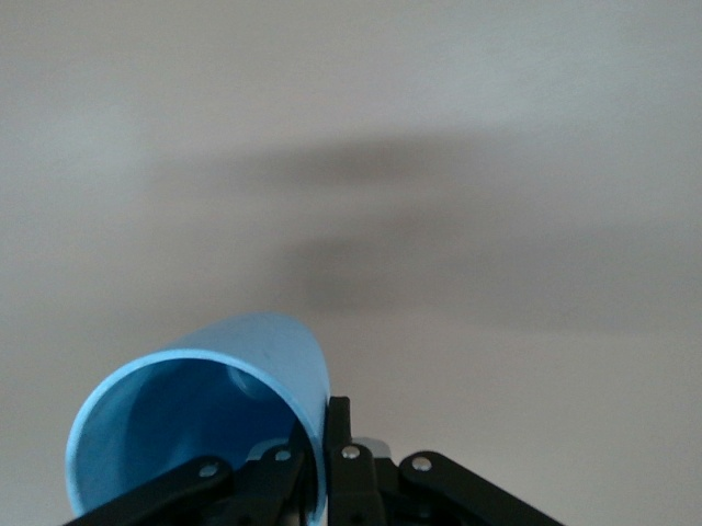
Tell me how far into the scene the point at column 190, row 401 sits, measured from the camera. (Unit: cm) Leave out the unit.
19.1

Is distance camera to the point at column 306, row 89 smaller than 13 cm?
no

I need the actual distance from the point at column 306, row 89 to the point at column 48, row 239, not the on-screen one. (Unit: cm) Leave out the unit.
28.1

